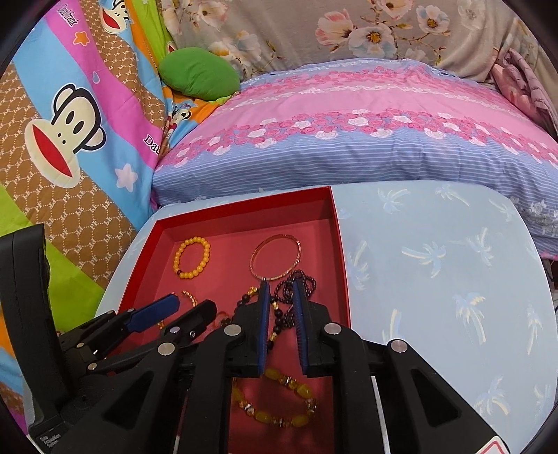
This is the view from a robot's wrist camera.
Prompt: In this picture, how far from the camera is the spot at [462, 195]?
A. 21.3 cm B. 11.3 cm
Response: A

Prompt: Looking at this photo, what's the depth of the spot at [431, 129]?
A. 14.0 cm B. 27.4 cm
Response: B

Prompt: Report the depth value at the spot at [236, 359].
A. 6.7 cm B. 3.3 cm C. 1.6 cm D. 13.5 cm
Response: A

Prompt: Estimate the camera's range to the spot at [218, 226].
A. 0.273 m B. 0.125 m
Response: A

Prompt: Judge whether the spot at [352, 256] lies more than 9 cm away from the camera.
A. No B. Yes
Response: B

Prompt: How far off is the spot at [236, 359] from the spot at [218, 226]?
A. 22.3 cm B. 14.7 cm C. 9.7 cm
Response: A

